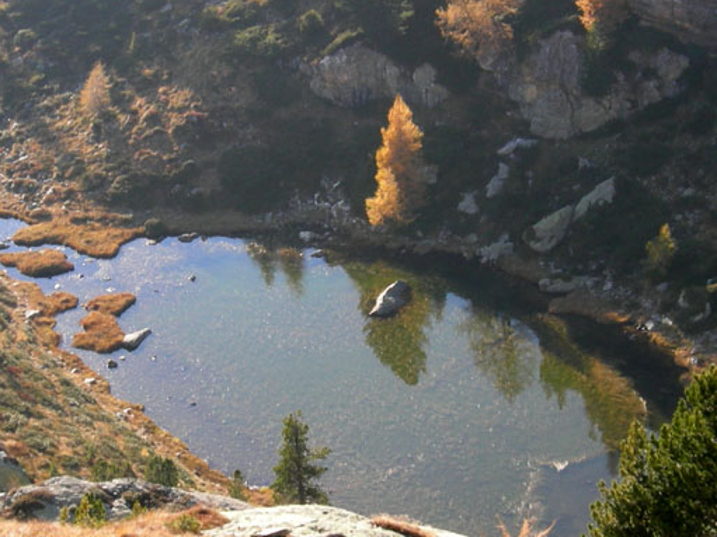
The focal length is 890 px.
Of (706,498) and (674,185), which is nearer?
(706,498)

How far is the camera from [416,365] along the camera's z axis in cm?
6659

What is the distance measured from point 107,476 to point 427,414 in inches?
889

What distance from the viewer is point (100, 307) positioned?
79.0 metres

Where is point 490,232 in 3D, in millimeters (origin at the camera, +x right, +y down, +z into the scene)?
(11765, -3258, 79570)

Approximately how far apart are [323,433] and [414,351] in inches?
453

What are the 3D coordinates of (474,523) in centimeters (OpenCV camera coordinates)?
(662, 1452, 5089)

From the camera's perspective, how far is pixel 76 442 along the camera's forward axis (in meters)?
56.1

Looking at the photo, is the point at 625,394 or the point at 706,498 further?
the point at 625,394

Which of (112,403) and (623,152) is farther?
(623,152)

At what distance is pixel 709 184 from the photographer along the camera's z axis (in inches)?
2820

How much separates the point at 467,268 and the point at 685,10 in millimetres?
29250

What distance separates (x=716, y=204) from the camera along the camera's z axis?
70.3 meters

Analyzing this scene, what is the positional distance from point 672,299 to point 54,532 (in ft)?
167

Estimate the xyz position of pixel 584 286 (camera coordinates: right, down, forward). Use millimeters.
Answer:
(18060, 1456, 71459)

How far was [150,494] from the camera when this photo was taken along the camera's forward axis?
3675cm

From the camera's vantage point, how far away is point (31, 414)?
193ft

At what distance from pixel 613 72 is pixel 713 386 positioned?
53.5m

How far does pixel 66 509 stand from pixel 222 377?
3415cm

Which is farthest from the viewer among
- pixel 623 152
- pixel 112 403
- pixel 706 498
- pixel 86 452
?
pixel 623 152

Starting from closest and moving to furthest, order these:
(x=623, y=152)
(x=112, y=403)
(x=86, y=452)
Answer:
(x=86, y=452) → (x=112, y=403) → (x=623, y=152)

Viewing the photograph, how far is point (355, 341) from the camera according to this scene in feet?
231

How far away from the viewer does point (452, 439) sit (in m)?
58.2
